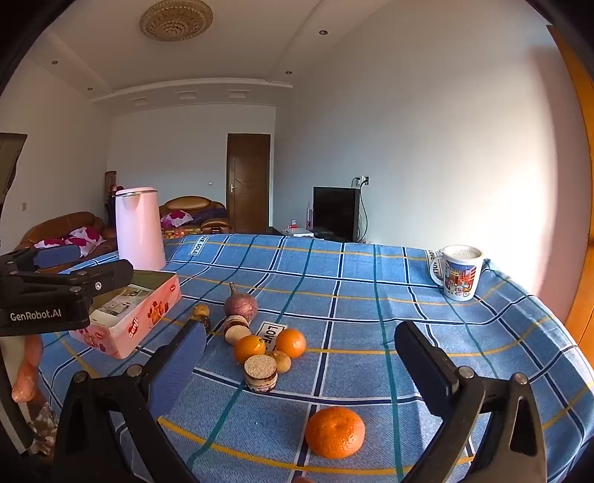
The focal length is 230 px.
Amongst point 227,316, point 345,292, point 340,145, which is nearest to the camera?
point 227,316

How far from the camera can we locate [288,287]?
0.455 m

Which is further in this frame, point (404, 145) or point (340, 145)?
point (340, 145)

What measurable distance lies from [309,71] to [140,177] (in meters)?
3.559

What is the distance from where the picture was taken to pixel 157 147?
135.80 inches

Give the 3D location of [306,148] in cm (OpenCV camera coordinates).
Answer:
(9.8, -146.7, 288.1)

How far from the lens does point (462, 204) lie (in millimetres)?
1002

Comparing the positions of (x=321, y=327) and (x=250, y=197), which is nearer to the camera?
(x=321, y=327)

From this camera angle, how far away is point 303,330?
1.035 ft

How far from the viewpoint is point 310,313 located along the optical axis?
362 millimetres

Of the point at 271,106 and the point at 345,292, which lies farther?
the point at 271,106

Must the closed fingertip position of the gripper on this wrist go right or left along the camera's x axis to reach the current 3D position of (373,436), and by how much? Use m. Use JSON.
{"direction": "right", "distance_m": 0.064}

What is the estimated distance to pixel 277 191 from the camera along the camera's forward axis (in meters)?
4.317

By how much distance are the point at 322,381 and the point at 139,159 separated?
16.044 feet

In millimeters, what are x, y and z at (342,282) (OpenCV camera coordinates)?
(91, 57, 476)

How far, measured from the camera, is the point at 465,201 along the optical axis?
0.979 meters

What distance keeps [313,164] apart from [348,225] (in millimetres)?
1280

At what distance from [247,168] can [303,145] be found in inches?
68.90

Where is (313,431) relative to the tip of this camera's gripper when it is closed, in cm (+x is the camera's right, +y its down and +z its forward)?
(0.9, 9.8, 0.7)

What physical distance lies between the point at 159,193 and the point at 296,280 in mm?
4392

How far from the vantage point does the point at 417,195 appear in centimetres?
130.4

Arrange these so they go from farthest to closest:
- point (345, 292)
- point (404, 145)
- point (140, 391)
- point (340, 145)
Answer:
point (340, 145), point (404, 145), point (345, 292), point (140, 391)

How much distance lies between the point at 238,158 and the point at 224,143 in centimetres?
43.0

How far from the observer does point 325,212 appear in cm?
218.4

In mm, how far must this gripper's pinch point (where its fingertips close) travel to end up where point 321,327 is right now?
207

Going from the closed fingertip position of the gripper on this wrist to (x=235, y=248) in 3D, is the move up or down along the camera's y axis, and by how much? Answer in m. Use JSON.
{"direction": "up", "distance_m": 0.056}

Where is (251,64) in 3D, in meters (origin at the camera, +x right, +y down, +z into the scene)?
(-0.706, -2.830, 2.427)
